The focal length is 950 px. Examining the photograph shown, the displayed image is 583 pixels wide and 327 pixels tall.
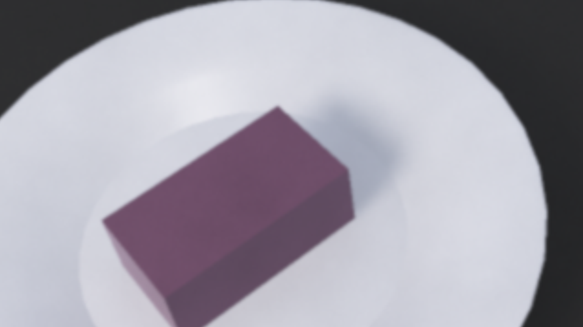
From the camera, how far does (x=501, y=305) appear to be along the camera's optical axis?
25.9 centimetres

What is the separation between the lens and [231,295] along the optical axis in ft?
0.928

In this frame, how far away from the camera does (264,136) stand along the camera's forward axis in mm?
295

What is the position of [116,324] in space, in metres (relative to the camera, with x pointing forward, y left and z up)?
(0.289, 0.053, -0.048)

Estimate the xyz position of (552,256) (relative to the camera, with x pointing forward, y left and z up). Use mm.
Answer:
(289, -79, -28)

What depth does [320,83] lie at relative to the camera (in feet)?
1.094

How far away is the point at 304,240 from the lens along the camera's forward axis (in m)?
0.290

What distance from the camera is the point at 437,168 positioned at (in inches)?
11.93

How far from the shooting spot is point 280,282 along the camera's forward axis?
291 millimetres

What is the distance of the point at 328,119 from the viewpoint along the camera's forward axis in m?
0.329
